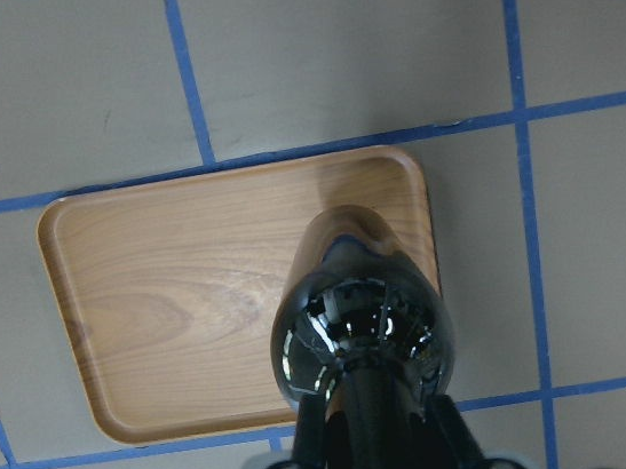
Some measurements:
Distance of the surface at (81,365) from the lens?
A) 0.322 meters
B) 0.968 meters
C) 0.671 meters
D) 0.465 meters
D)

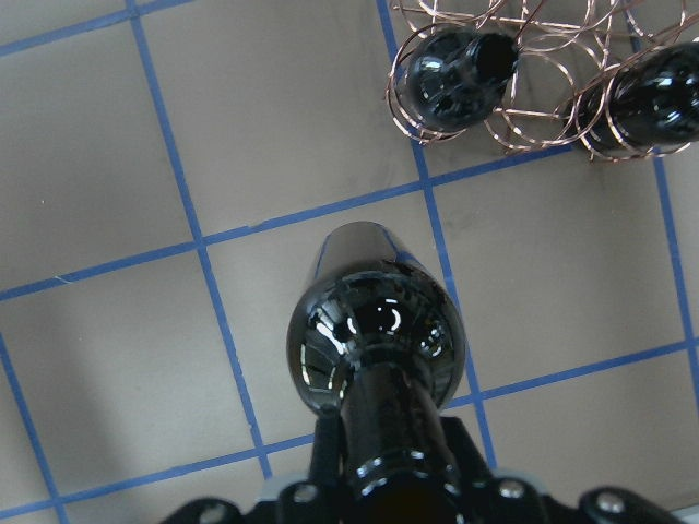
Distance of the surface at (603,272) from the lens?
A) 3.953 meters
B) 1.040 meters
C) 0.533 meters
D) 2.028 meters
C)

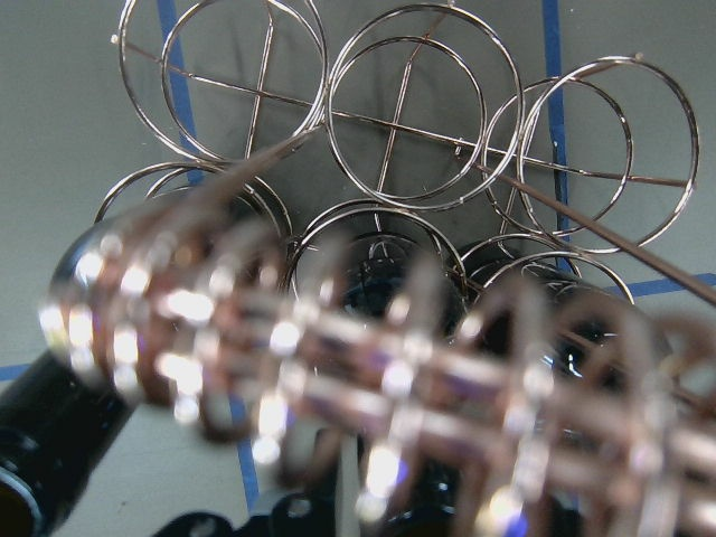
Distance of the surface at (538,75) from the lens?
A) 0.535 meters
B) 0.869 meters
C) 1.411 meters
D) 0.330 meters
D)

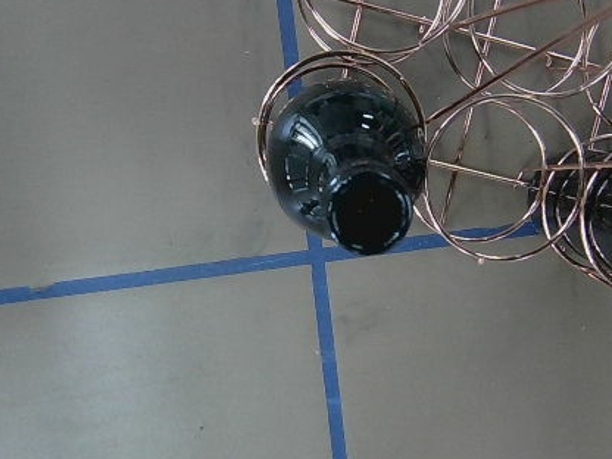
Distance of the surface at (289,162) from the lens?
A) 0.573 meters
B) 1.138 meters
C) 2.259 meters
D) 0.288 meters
D)

